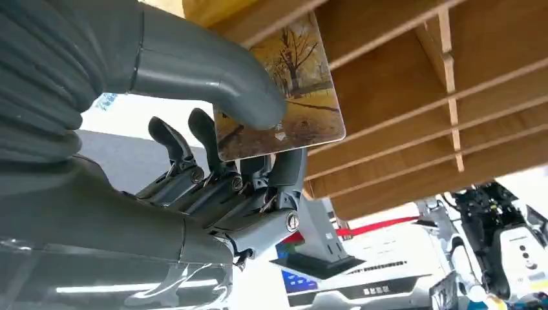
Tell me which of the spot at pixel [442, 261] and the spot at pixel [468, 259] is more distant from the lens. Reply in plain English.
Probably the spot at pixel [442, 261].
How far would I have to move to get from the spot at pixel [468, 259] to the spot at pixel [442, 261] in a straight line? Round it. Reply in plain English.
approx 5.7 metres
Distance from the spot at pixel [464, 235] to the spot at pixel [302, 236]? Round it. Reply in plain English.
They're about 1.1 metres apart.
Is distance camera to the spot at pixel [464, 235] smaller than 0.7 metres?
no
